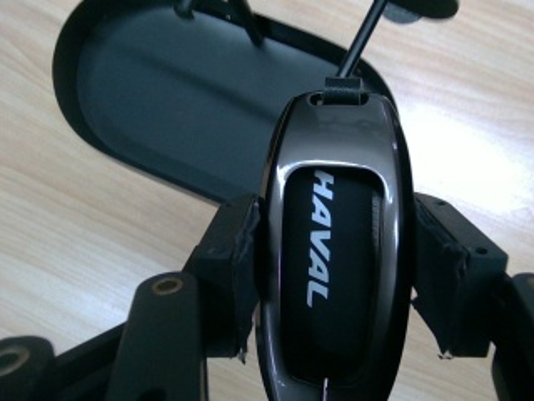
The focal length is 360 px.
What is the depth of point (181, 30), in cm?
32.2
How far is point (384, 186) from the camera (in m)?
0.082
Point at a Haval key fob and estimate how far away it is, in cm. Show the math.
Location: (337, 187)
Endpoints: (263, 244), (407, 249)
Size in pixels = √((407 − 263)² + (249 − 244)²) = 144 px
Real size ≈ 3.3 cm
Depth = focal length × real size / size in pixels = 360 × 3.3 / 144 = 8.2 cm
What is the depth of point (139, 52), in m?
0.325
